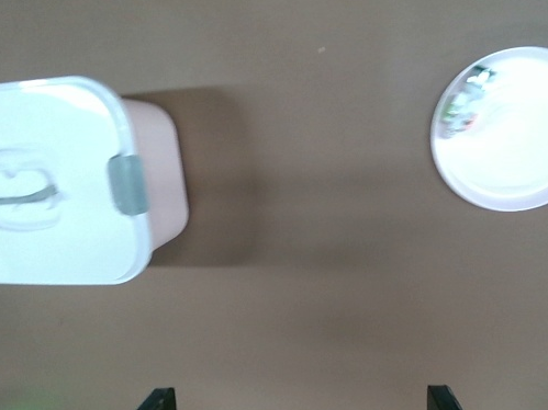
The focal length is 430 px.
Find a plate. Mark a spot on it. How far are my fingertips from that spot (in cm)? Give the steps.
Where the fingertips would meet: pixel (301, 394), depth ≈ 16.4 cm
Plate: pixel (521, 120), depth ≈ 49.4 cm
Ahead = object depth - fingertip depth = 49.4 - 16.4 = 33.0 cm
Right of the fingertips ≈ 23.4 cm
Down from the fingertips ≈ -20.0 cm
Distance = sqrt(ahead^2 + right^2 + down^2) = sqrt(33.0^2 + 23.4^2 + (-20.0)^2) = 45.1 cm
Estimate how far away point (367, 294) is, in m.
0.600
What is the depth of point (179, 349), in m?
0.704
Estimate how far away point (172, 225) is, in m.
0.581
